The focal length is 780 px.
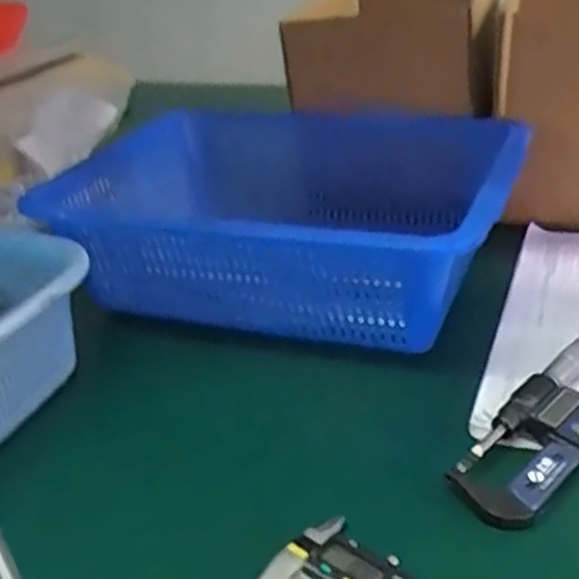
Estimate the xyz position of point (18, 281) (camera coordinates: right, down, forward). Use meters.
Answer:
(-0.191, -0.006, 0.556)

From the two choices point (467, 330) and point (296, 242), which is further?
point (467, 330)

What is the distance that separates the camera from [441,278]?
20.06 inches

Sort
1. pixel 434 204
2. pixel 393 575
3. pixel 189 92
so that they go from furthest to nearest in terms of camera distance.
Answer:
pixel 189 92 > pixel 434 204 > pixel 393 575

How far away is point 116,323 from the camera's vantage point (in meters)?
0.600

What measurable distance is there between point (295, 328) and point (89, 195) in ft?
0.607

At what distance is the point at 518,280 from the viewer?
2.064 ft

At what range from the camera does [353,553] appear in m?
0.383

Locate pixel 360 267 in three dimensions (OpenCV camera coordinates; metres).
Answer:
(0.046, -0.014, 0.511)

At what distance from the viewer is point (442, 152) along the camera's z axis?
0.681 meters

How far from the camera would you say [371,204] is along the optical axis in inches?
28.04

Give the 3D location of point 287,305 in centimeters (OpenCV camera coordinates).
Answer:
(-0.1, 1.2, 58.3)

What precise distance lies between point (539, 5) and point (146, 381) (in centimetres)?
49.2

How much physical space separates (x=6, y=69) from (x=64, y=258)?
1.417ft

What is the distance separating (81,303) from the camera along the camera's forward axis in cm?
58.2

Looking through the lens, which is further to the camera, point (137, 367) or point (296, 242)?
point (137, 367)

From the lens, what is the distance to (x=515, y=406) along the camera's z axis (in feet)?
1.526

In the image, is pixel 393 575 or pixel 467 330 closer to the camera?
pixel 393 575

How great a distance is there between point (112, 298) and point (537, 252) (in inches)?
14.19

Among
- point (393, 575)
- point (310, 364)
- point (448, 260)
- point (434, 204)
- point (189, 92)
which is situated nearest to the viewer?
point (393, 575)

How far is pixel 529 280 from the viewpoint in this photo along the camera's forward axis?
2.062 ft

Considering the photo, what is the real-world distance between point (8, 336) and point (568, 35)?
55.5 cm

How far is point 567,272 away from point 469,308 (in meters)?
0.104
